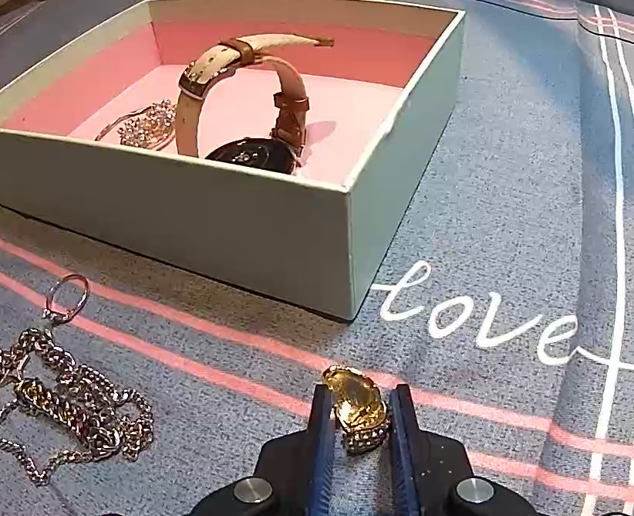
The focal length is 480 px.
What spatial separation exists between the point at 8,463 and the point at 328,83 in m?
0.23

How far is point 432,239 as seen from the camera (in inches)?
6.31

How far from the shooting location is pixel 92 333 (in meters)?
0.15

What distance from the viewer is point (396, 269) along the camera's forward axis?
0.501 ft

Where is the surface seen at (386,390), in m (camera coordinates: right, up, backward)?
(0.018, -0.036, -0.124)

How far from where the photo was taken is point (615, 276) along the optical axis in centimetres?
15.4

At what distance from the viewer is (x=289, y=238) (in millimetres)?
124

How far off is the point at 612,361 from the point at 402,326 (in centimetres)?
7.3

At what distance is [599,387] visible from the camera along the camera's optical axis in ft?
0.42

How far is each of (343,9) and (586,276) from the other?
6.70 inches

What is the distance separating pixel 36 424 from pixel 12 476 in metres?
0.02

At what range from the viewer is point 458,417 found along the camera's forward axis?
0.12 meters

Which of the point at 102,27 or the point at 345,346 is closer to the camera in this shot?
the point at 345,346

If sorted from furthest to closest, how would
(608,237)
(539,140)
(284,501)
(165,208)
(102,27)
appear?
(102,27) → (539,140) → (608,237) → (165,208) → (284,501)

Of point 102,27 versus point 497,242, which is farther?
point 102,27

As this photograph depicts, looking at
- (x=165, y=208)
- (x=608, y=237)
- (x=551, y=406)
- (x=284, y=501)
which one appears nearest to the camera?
(x=284, y=501)

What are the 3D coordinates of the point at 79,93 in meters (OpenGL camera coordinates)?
(-0.138, 0.095, -0.238)

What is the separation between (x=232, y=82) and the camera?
25.7 cm

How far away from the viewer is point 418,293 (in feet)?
0.47

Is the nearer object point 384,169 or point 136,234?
point 384,169

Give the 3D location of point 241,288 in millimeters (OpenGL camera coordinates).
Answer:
(-25, -10, -155)

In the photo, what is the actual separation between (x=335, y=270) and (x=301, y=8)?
168 millimetres

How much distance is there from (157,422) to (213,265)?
0.174ft
